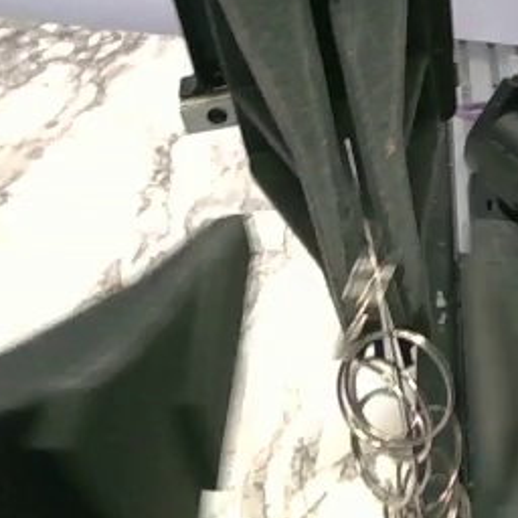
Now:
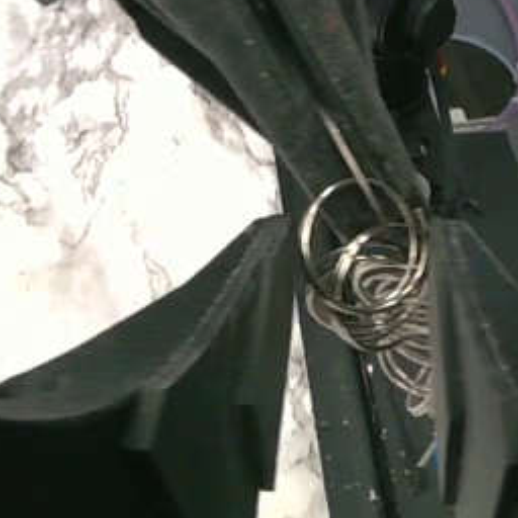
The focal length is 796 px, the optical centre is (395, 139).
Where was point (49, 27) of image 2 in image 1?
[241, 159]
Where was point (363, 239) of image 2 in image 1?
moved
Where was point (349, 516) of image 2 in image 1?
out of view
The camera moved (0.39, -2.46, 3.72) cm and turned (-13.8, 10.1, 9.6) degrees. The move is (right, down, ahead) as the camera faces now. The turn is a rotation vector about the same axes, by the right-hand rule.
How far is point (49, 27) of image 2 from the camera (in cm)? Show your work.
In image 1: (241, 159)
Lens distortion: small
With the camera's turn undone = (241, 159) rotated by (13.8, -10.1, -9.6) degrees = (73, 1)
Disparity in y = 1 - 27 = -26 px
Pixels from centre = 1 - 139 = -138 px
Depth = (focal length · move down - pixels from centre · move ahead) / disparity = (796 · (-2.46) - (-138) · 3.72) / (-26) = (-1958.16 - (-513.36)) / (-26) = -1444.8 / (-26) = 55.6 cm
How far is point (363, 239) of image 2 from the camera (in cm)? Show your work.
In image 1: it moved, so can't triangulate
Estimated depth ≈ 14.3 cm
